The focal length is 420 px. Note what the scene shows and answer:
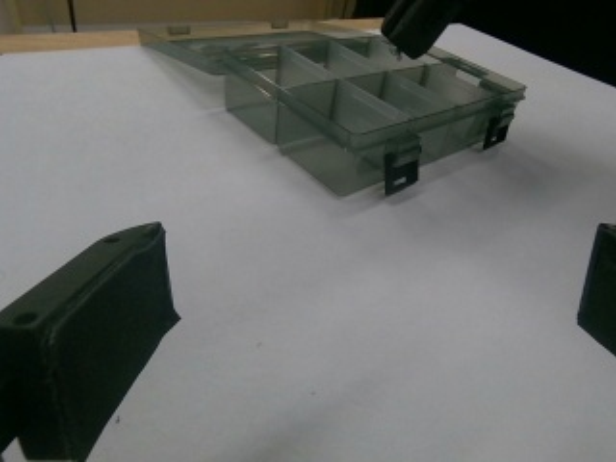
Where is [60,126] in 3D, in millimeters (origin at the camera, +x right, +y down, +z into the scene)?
(-151, -64, 263)

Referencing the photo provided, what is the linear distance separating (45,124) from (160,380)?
19.5 cm

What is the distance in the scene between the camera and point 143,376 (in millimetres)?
150

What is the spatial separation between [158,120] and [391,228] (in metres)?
0.17

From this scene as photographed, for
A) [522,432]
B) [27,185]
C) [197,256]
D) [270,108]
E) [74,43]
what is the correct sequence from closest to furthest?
[522,432]
[197,256]
[27,185]
[270,108]
[74,43]

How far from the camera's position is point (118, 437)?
0.439 feet

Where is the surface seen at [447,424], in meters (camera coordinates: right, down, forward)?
(0.051, 0.071, 0.149)

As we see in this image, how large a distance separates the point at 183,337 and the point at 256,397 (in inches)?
1.48

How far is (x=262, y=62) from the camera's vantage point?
308 mm

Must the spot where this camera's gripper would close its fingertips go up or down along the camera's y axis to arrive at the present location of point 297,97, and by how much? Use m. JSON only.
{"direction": "up", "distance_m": 0.085}

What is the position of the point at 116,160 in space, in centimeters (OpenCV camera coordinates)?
(-10.9, -4.0, 24.4)

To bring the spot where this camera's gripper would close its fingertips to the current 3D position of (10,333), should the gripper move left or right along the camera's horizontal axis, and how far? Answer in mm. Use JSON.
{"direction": "left", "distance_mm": 55}

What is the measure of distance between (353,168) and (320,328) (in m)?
0.10

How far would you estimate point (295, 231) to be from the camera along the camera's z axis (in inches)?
8.58

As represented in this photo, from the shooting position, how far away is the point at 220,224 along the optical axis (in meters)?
0.21

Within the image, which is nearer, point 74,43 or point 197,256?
point 197,256

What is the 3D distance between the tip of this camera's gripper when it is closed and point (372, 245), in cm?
10.9

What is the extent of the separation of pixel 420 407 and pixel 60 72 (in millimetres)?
331

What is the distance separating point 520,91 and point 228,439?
1.001 feet

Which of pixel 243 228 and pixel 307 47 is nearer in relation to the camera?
pixel 243 228

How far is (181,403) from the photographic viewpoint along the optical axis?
0.14 m

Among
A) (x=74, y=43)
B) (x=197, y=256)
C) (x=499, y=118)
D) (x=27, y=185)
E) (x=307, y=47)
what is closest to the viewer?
(x=197, y=256)

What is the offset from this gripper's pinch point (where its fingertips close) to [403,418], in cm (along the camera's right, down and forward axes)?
(1.9, 6.6, 3.8)

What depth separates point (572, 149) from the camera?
0.35 m

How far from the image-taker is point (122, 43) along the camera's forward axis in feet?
1.40

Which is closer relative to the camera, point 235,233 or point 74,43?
point 235,233

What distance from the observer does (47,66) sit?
319mm
